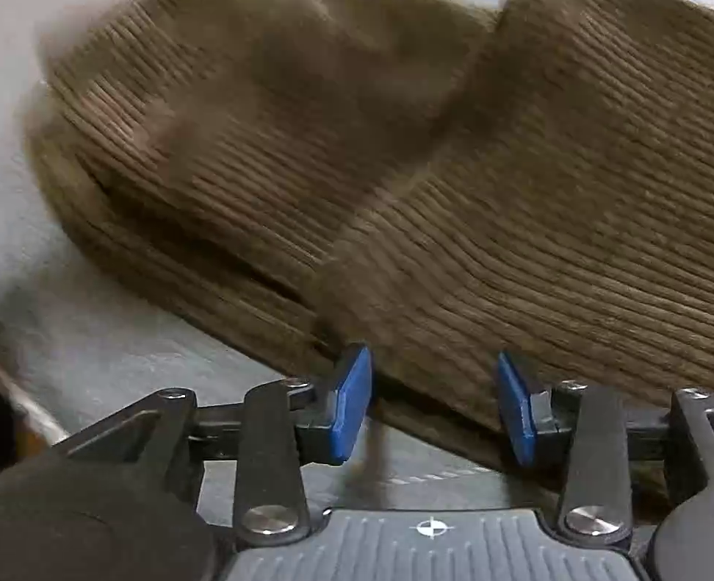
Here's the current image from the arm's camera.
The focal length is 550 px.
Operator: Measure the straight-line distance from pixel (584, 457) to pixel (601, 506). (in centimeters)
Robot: 1.2 centimeters.
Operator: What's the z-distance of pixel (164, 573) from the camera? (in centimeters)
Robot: 5.2 centimeters.
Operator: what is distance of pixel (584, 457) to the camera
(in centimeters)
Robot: 7.2 centimeters.
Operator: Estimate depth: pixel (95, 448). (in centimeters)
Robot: 8.0 centimeters.
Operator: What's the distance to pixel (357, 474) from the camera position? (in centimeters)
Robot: 16.8 centimeters.
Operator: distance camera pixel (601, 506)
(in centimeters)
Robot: 6.0 centimeters.
